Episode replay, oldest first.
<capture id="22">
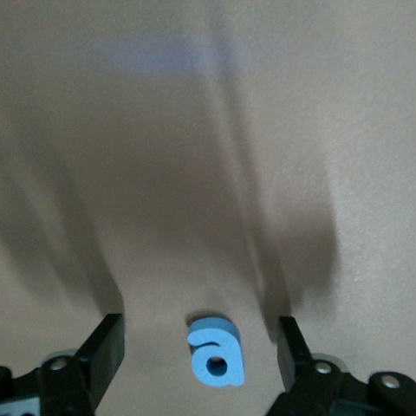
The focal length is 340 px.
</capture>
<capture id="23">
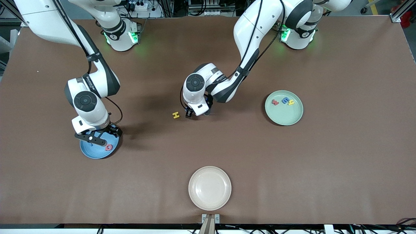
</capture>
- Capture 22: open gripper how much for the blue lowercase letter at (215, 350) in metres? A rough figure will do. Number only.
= 0.02
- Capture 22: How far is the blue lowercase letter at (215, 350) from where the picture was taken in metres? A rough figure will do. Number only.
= 0.15
